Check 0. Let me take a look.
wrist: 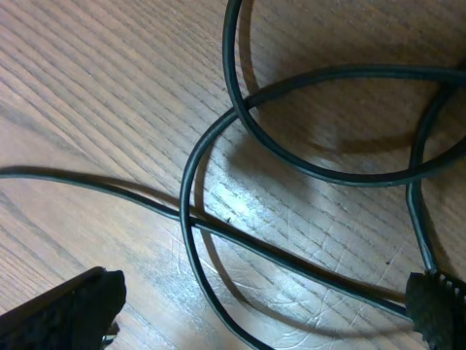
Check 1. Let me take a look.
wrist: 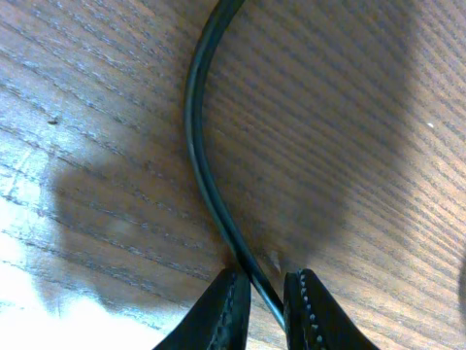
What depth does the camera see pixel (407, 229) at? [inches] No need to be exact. 4 in
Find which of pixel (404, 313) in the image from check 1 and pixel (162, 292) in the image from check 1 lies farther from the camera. pixel (404, 313) in the image from check 1
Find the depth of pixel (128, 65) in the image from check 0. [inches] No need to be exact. 6 in
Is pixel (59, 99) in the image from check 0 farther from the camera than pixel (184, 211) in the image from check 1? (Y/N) Y
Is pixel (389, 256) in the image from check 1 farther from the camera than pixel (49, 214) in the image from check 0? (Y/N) N
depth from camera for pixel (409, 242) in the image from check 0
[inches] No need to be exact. 5 in
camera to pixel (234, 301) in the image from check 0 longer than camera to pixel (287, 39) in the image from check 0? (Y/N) Y
